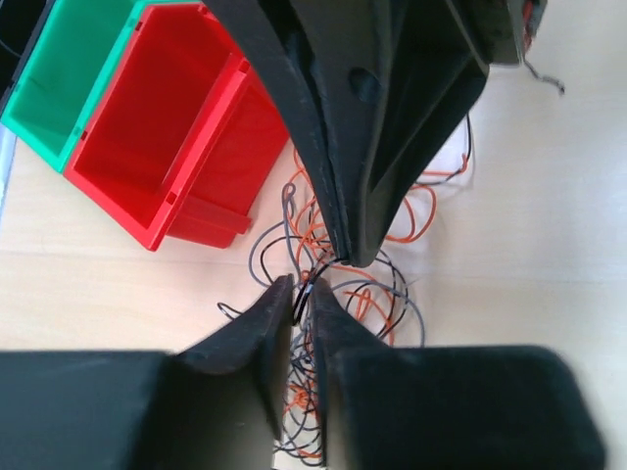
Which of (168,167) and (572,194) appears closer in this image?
(572,194)

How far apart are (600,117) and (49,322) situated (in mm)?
489

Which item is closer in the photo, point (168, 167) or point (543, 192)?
point (543, 192)

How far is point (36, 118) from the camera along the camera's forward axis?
0.334 metres

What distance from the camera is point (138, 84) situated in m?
0.289

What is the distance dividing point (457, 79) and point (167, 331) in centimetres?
28.7

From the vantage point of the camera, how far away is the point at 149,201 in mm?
299

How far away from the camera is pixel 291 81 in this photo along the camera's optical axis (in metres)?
0.098

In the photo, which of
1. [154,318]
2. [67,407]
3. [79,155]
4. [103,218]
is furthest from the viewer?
[103,218]

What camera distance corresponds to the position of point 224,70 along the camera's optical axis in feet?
1.090

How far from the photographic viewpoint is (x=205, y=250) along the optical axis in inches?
12.34

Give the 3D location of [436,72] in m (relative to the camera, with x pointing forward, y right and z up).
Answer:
(0.113, 0.036, 0.050)

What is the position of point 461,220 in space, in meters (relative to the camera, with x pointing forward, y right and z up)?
(0.232, 0.088, 0.012)

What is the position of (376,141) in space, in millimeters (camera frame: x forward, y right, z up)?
(103, 16, 27)

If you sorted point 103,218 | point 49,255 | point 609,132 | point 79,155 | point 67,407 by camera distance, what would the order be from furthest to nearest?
point 49,255 > point 103,218 > point 79,155 > point 609,132 > point 67,407

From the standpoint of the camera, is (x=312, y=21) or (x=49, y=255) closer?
(x=312, y=21)

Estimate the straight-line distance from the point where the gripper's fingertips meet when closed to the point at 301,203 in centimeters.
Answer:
13.9

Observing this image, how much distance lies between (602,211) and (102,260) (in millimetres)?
396

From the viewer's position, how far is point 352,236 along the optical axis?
0.132m

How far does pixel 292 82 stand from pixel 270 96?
1.0 centimetres

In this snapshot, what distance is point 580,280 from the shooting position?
7.90 inches

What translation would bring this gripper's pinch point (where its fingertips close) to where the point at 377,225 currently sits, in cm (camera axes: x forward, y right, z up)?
(-1.4, 2.8, 2.1)

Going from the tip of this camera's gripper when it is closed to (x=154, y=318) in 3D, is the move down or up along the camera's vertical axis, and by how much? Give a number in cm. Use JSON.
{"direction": "down", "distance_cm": 5.1}

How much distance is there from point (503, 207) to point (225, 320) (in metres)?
0.208

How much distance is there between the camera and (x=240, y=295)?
0.291m

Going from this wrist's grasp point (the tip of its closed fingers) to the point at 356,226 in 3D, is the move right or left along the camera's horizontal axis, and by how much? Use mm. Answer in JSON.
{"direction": "right", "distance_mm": 19}

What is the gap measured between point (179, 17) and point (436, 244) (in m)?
0.252
